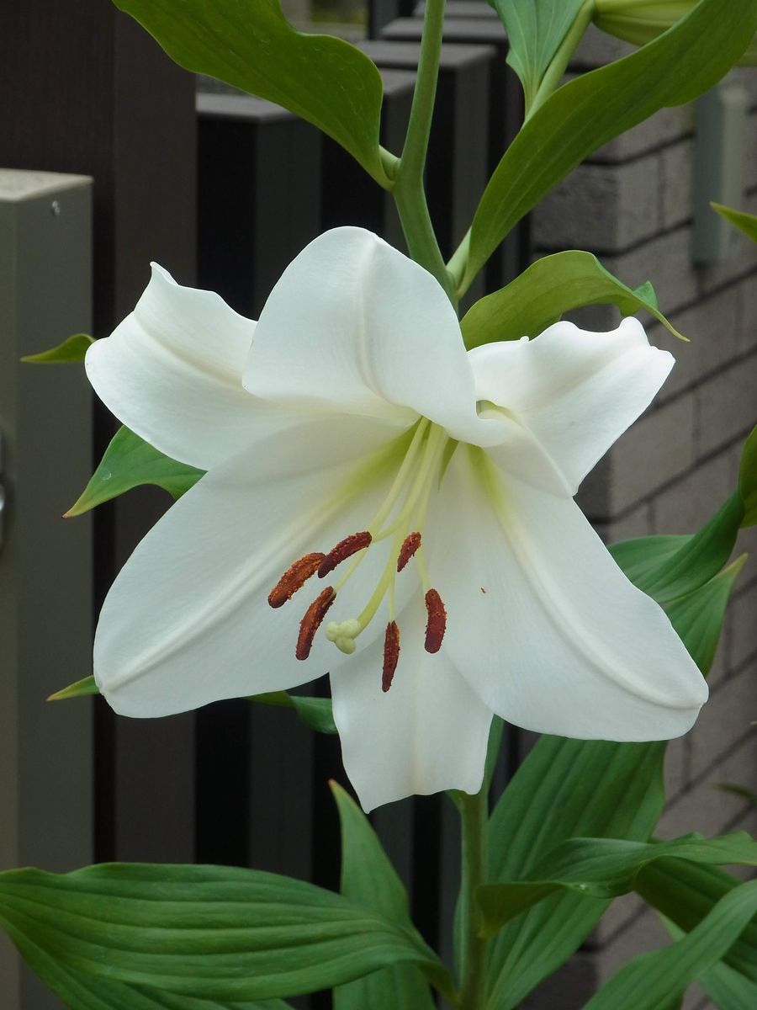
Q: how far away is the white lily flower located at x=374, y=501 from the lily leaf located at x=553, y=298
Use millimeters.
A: approx. 97 mm
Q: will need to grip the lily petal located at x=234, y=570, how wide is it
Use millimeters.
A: approx. 65 mm
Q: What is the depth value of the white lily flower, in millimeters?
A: approx. 655 mm
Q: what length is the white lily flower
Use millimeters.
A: approx. 196 mm
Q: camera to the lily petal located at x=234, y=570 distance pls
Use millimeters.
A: approx. 624 mm
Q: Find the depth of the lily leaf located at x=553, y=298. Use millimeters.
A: approx. 592 mm
